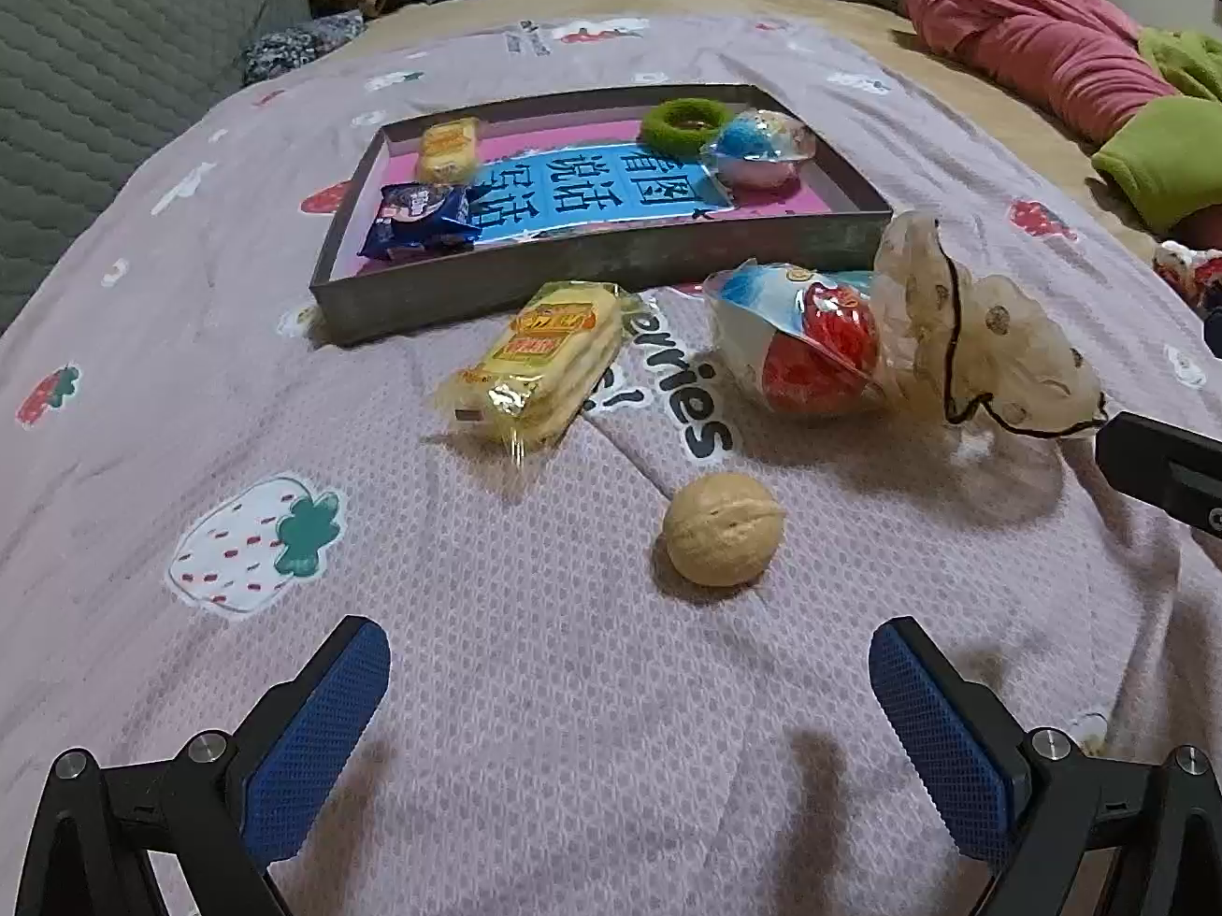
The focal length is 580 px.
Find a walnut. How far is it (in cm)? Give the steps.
Location: (724, 530)
Endpoints: (694, 584), (748, 475)
Span in pixels = sqrt((748 - 694)**2 + (584 - 475)**2) = 122 px
Actual span ~ 3.5 cm
Depth = focal length * actual span / span in pixels = 580 * 3.5 / 122 = 16.6 cm
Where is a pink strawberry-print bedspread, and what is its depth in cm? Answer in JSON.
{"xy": [549, 796], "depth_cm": 12.7}
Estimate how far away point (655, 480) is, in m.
0.195
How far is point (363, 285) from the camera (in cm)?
24.2
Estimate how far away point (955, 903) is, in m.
0.098
